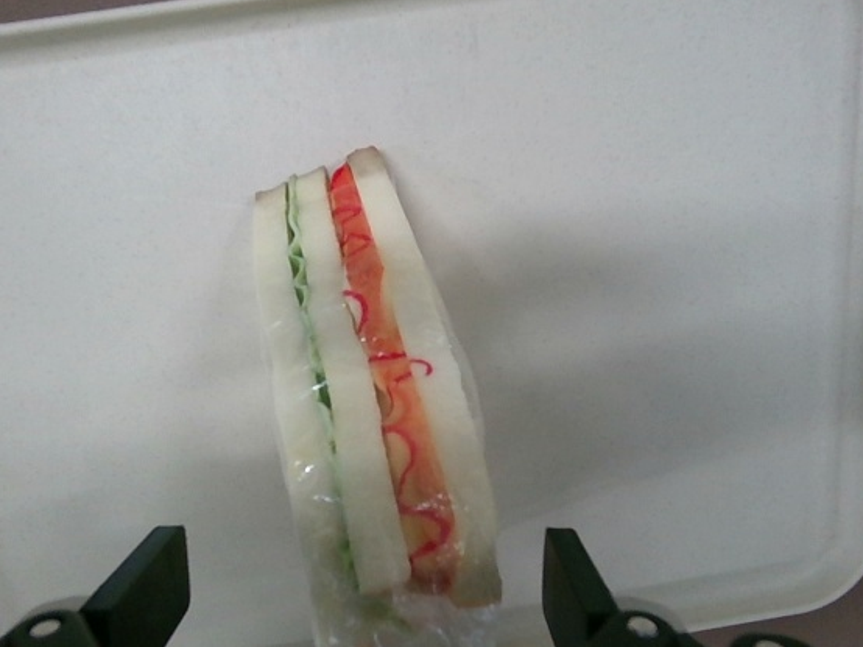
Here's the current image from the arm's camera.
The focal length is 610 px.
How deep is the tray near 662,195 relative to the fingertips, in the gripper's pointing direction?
Still 7.5 centimeters.
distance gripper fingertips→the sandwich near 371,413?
4.0 centimeters in a straight line.
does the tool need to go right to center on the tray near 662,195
yes
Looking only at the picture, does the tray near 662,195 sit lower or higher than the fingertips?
The tray near 662,195 is higher in the picture.
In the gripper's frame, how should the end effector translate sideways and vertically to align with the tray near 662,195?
You'd move 10.4 centimeters right and 9.6 centimeters up.
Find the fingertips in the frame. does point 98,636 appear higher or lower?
In the frame, point 98,636 appears lower than the fingertips.
